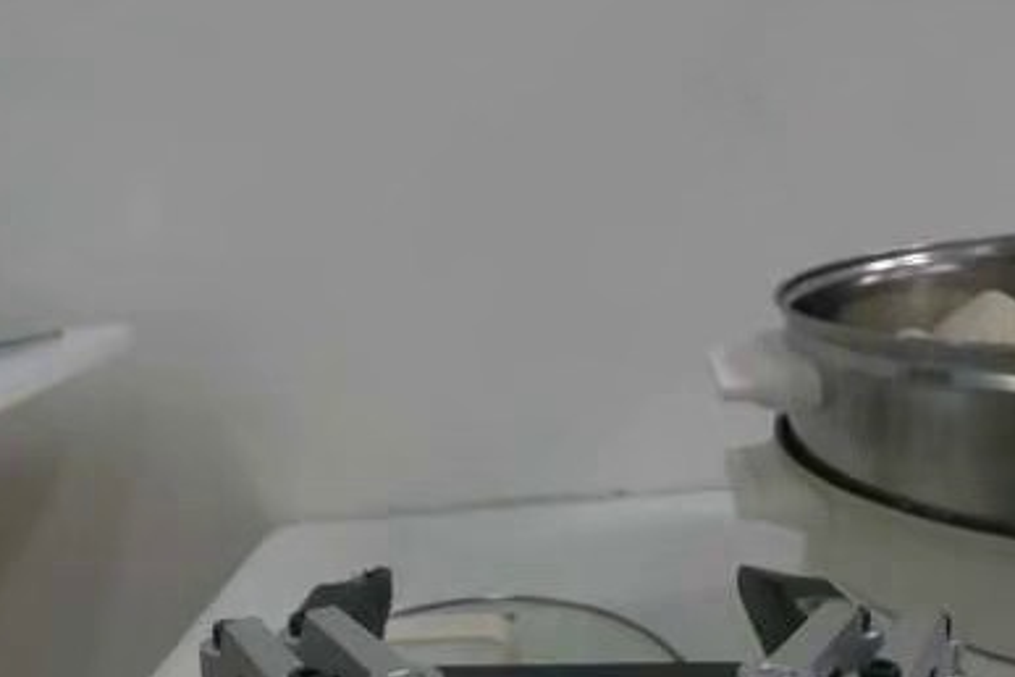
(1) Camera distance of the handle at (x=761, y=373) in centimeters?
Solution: 39.5 centimetres
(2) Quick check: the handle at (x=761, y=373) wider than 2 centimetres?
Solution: Yes
